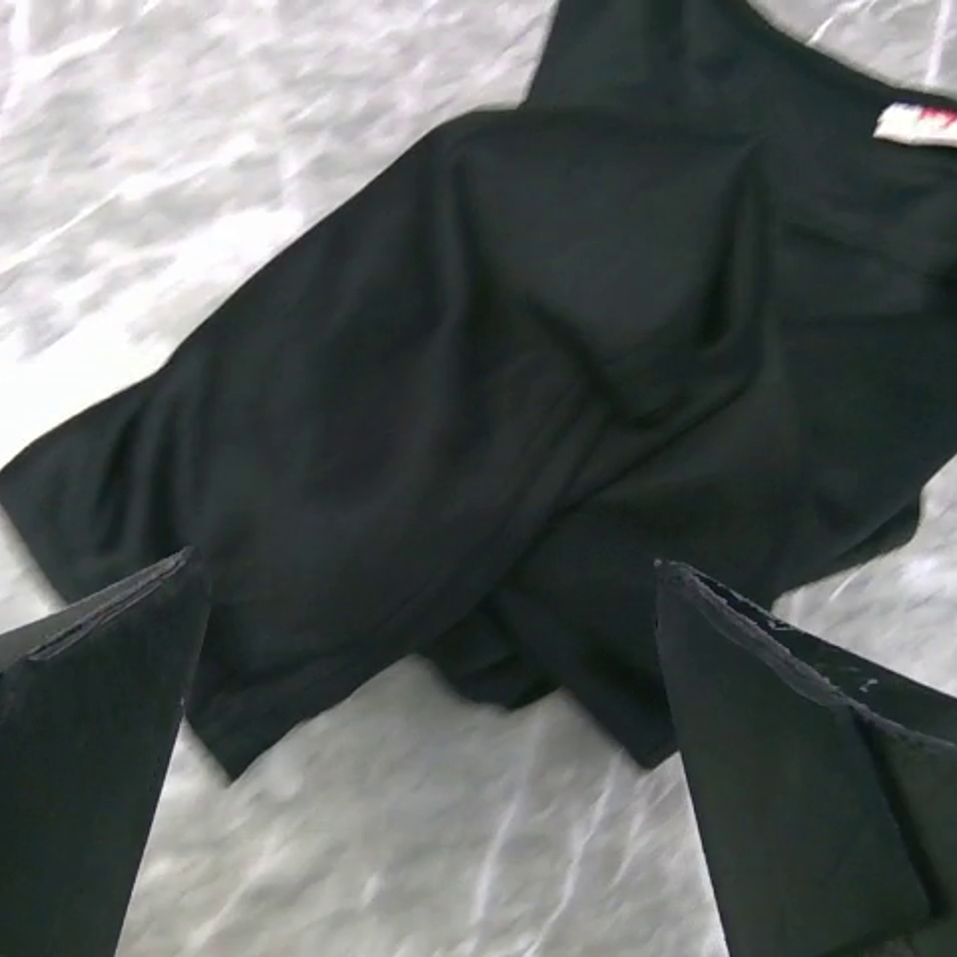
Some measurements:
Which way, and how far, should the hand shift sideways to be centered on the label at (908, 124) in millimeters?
right: 164
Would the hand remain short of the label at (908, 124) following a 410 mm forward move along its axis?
No.
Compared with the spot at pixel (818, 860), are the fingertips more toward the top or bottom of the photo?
Top.
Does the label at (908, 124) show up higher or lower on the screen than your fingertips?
Higher.
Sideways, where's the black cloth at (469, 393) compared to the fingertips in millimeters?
right: 8
